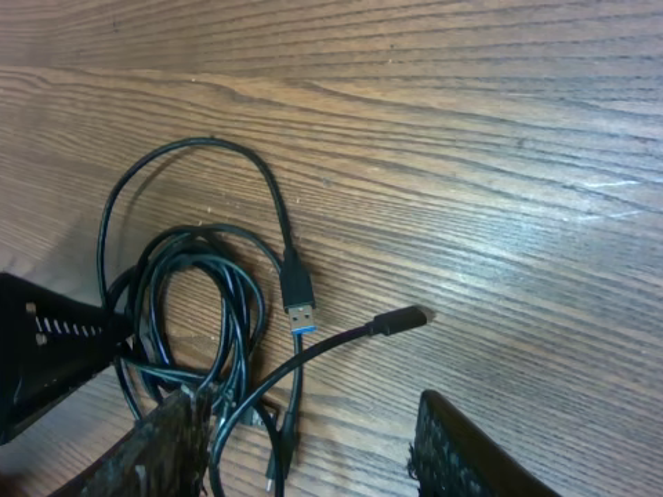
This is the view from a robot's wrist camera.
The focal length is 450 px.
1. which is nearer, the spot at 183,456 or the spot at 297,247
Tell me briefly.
The spot at 183,456 sits closer.
